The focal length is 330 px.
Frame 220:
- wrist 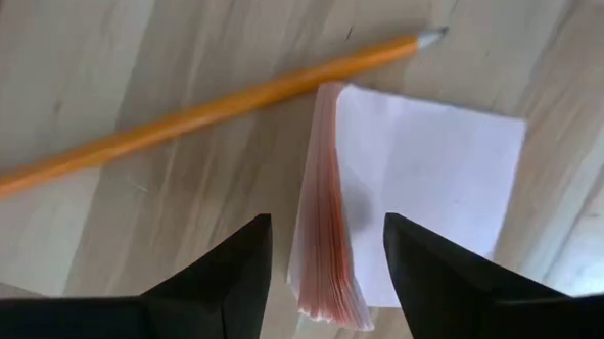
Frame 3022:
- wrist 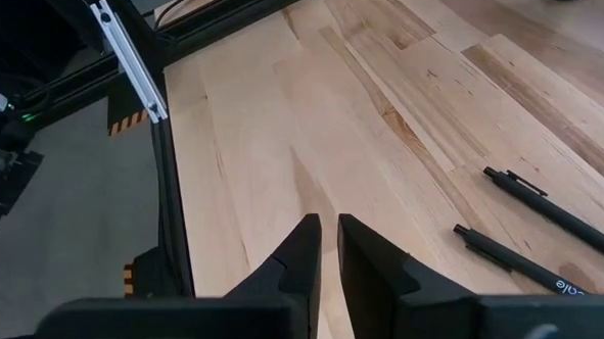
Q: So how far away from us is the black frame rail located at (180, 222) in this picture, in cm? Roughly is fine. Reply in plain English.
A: Around 31 centimetres.
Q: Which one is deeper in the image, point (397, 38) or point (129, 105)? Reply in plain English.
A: The farther one is point (129, 105).
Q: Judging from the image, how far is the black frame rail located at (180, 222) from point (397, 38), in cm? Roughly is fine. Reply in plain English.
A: Straight line: 30 centimetres.
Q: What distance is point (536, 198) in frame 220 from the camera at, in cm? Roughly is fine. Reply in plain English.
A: Depth: 13 centimetres.
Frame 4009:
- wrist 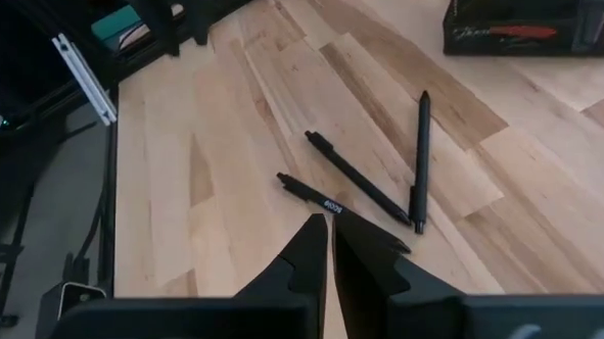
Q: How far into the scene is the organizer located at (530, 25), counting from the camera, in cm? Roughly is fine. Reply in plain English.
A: The organizer located at (530, 25) sits about 28 centimetres away.
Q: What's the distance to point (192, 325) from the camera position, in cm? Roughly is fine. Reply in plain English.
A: The camera is 3 centimetres from point (192, 325).
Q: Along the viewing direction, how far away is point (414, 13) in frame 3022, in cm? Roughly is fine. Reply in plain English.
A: Maybe 38 centimetres.
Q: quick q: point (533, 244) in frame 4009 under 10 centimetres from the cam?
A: no
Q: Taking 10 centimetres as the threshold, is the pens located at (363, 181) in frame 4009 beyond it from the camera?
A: yes
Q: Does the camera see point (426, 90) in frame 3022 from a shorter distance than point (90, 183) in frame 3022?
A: yes
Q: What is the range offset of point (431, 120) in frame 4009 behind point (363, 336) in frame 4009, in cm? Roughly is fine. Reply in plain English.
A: Depth difference is 23 centimetres.
